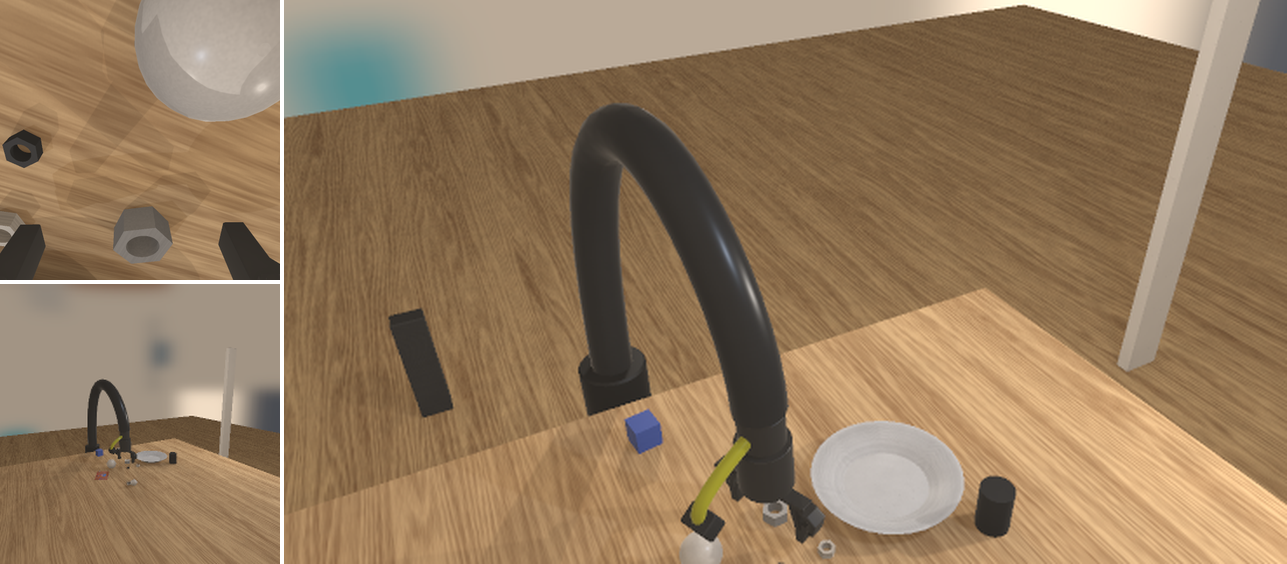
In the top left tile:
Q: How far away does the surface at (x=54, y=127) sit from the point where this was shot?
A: 9.1cm.
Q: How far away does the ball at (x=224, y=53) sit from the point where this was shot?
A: 4.0cm.
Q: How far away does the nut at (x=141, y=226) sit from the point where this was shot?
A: 10.6cm.
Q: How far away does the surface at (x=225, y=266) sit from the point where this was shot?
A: 14.7cm.
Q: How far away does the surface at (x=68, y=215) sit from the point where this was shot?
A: 11.7cm.
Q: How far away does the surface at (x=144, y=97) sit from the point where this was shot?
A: 8.7cm.
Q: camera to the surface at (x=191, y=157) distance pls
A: 10.3cm.
